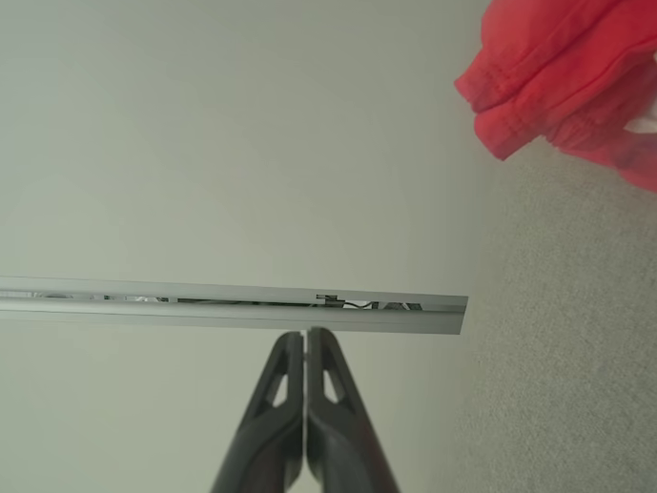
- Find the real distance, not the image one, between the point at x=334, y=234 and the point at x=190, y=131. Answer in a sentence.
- The distance is about 251 millimeters.
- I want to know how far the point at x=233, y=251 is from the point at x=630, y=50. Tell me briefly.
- Estimated: 606 millimeters.
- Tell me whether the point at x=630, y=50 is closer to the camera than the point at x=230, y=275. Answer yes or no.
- yes
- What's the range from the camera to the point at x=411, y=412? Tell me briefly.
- 811 millimeters, roughly.
